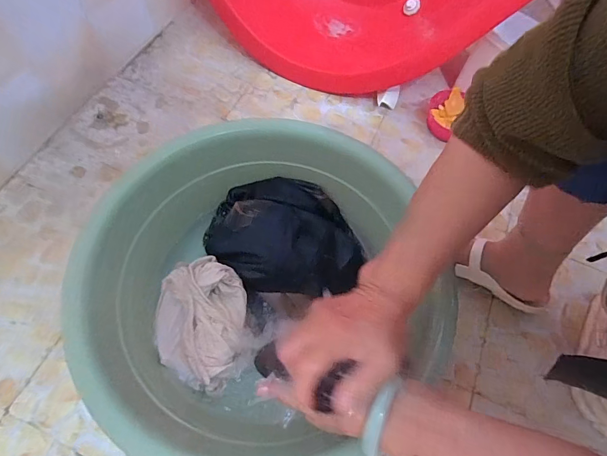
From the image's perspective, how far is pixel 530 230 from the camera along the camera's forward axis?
0.495 metres

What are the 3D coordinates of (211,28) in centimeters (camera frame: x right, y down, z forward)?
(-21.9, -47.8, 86.6)

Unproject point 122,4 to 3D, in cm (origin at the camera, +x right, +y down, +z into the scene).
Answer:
(-38.8, -47.9, 77.6)

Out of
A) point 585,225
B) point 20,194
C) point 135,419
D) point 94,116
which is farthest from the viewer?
point 94,116

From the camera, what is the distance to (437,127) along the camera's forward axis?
0.766 m

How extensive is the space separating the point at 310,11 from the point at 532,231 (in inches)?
28.68

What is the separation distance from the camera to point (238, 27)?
2.630 feet

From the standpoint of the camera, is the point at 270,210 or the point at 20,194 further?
the point at 20,194

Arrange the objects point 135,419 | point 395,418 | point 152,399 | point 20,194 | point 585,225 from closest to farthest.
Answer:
point 395,418 → point 135,419 → point 152,399 → point 585,225 → point 20,194

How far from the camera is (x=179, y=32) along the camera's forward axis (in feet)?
2.799

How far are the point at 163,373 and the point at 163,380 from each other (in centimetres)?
1.3

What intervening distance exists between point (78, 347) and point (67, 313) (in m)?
0.039

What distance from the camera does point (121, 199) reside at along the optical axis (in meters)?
0.480

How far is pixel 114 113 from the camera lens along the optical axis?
29.36 inches

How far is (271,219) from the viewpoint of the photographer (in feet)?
1.817

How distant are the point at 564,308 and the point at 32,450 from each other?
32.81 inches

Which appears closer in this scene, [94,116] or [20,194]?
[20,194]

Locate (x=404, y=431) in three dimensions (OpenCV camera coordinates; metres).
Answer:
(0.084, 0.168, 0.300)

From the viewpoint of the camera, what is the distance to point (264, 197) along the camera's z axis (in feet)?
1.844

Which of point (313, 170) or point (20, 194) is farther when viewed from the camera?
point (20, 194)

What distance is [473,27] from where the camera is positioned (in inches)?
24.93

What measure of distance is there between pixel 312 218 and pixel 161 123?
401 mm

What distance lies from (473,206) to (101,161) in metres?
0.665
